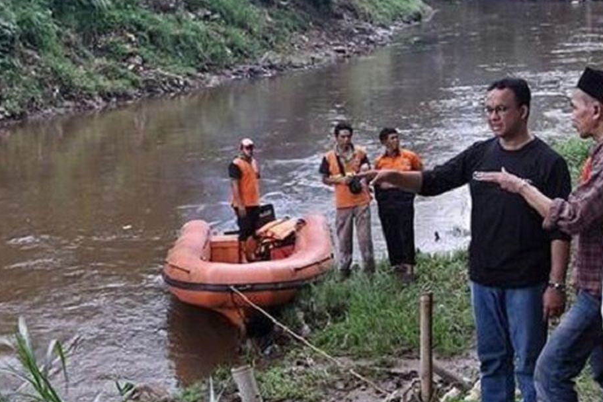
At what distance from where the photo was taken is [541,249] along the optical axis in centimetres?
377

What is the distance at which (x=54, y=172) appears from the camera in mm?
14277

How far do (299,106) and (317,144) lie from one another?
410 cm

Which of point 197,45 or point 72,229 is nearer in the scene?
point 72,229

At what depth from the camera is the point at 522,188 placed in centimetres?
347

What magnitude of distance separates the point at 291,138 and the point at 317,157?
1819 mm

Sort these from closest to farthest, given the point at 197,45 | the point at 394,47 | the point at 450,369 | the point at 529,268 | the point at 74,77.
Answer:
the point at 529,268 → the point at 450,369 → the point at 74,77 → the point at 197,45 → the point at 394,47

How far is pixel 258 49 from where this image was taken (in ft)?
87.5

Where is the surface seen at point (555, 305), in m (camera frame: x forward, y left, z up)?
(3.67, -0.92, -0.38)

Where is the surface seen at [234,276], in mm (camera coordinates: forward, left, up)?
(7620, 512, -572)

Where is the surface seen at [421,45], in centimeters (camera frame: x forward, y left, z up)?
(3137, -372, 483)

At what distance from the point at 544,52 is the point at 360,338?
22.0m

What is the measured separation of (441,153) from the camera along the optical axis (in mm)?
14824

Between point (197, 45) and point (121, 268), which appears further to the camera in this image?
point (197, 45)

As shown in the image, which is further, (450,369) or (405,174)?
(450,369)

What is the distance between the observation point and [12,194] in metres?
12.9

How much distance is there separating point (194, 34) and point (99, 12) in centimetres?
261

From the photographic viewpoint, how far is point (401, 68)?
2556 cm

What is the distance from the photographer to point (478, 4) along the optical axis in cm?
5044

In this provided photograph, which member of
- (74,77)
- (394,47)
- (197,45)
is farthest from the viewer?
(394,47)

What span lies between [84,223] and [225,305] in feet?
14.2

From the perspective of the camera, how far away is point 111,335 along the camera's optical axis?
7908 millimetres

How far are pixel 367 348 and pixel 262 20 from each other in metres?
22.6
